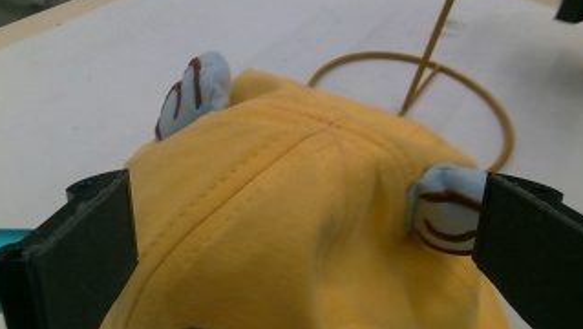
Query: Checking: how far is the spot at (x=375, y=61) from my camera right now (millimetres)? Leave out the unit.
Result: 370
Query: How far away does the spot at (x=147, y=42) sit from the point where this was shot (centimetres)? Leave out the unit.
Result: 35
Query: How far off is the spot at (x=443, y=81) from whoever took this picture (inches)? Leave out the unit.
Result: 14
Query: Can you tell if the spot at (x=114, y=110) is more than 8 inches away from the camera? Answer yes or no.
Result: yes
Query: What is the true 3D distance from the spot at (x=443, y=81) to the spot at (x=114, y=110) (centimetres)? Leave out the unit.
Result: 28
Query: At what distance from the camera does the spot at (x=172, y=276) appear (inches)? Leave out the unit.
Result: 3
